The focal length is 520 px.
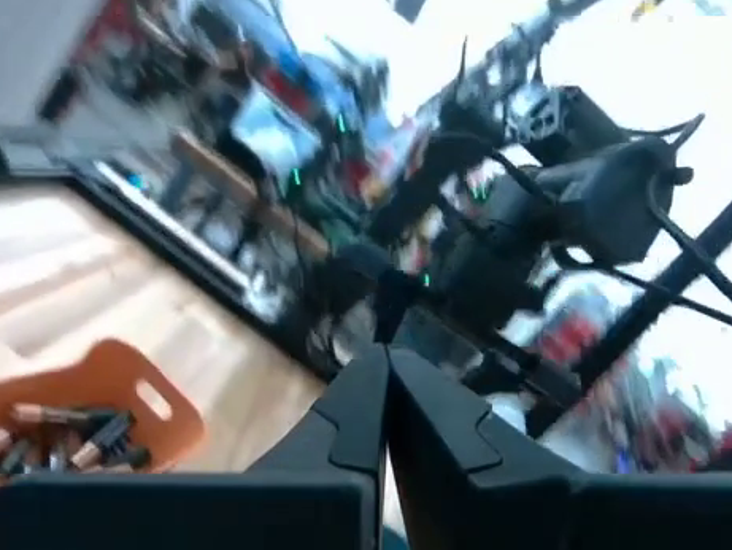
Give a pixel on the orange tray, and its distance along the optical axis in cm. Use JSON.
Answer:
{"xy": [70, 420], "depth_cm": 31.5}

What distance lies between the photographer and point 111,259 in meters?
0.586

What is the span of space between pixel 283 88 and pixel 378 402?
175.10 inches

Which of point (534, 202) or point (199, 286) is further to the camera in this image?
point (199, 286)

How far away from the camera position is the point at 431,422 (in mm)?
72

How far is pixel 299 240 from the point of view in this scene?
173.8 cm

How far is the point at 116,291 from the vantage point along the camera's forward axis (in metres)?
0.534

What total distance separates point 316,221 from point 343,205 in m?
0.300

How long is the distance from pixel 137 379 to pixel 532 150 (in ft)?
1.089

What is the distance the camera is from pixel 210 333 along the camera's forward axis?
61.0 cm

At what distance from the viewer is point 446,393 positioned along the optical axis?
8.2cm

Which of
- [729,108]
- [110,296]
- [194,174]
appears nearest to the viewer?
[110,296]

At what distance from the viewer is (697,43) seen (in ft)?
9.399

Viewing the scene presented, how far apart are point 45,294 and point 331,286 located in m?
0.359

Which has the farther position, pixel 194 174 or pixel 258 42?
pixel 258 42

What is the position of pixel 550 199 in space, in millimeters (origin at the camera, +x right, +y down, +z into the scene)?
(115, -47, 327)

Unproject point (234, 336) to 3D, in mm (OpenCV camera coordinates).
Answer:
(-170, 78, 654)

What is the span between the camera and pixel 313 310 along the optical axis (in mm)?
730
